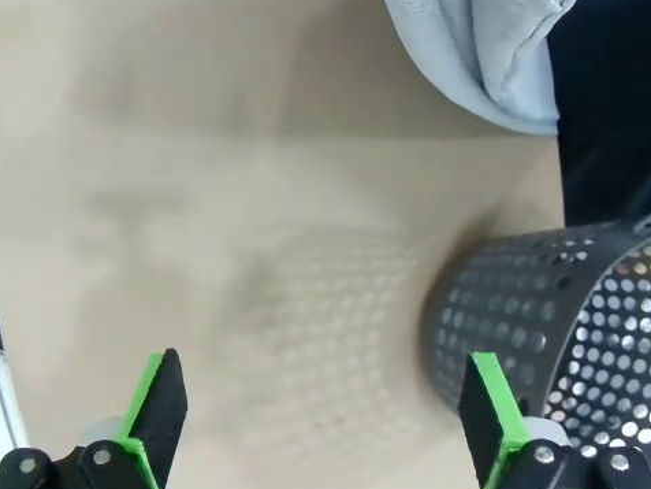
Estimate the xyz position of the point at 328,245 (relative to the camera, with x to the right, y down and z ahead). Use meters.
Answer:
(0.003, 0.001, 0.436)

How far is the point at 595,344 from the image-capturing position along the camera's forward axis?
0.46 m

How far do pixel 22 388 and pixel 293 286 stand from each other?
0.819ft

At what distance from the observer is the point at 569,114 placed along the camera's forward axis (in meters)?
0.53

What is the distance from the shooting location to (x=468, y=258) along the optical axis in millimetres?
470

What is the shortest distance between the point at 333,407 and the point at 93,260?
0.25 metres

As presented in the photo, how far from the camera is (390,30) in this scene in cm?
44.8

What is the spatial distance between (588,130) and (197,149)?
0.43 meters

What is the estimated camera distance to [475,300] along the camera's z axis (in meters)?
0.40

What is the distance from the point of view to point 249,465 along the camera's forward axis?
420 mm

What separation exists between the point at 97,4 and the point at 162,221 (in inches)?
7.51

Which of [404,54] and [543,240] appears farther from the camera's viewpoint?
[404,54]

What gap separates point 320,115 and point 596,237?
251 mm

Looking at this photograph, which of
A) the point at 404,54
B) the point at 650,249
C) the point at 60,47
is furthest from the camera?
the point at 404,54

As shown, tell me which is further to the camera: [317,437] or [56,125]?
[317,437]

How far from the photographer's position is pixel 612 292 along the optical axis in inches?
17.76

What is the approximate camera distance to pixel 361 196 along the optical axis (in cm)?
44.4

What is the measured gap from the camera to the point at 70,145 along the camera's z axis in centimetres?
34.9

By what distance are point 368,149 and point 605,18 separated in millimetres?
323

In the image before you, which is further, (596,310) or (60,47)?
(596,310)

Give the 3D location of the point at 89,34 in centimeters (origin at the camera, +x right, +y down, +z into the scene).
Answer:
(-19.2, -16.8, 34.7)

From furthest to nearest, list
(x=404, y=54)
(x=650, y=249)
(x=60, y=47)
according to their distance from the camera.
(x=404, y=54) → (x=650, y=249) → (x=60, y=47)

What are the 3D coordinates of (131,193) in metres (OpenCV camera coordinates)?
(-0.153, -0.039, 0.371)
